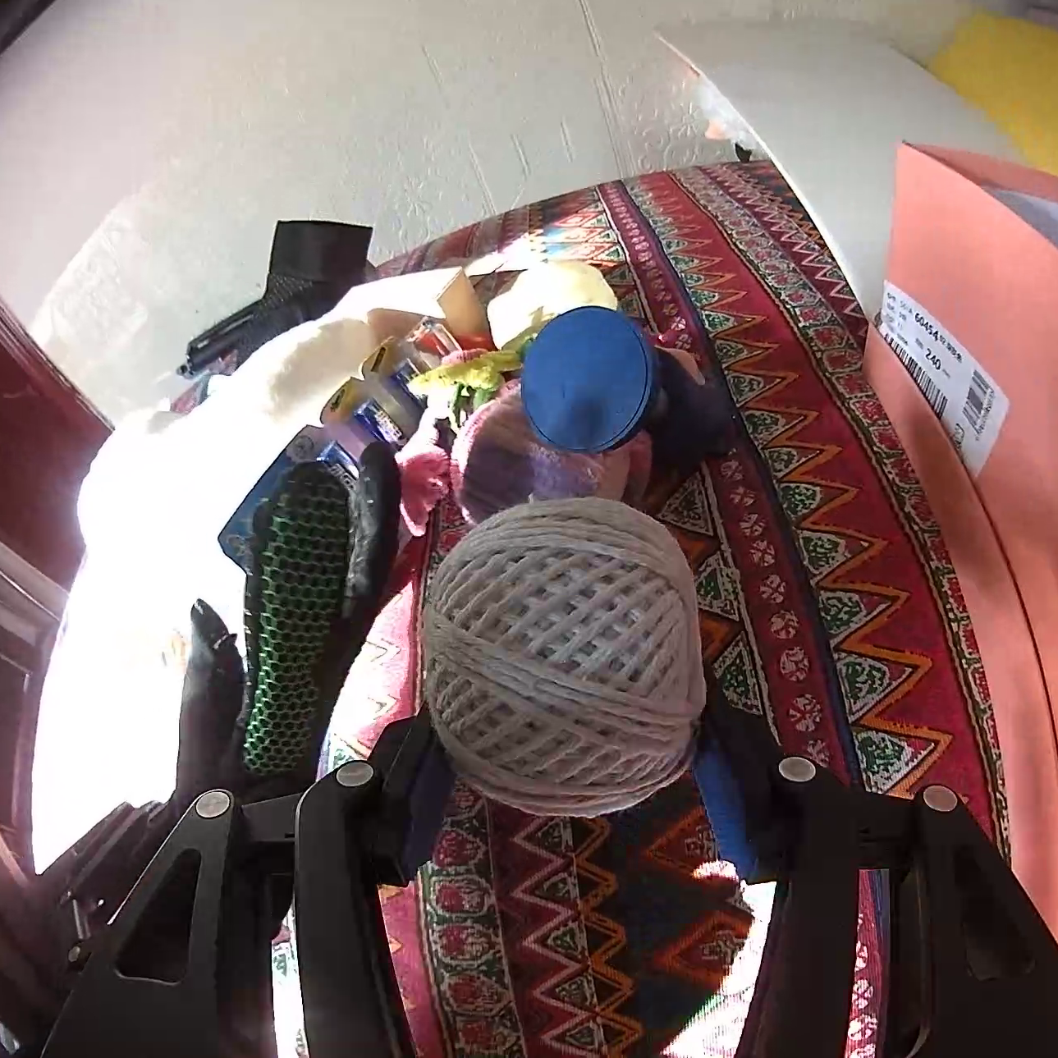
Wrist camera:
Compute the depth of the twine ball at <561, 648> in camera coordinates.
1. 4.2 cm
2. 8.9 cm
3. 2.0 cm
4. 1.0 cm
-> 2
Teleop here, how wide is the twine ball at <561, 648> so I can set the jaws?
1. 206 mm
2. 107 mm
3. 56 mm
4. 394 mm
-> 3
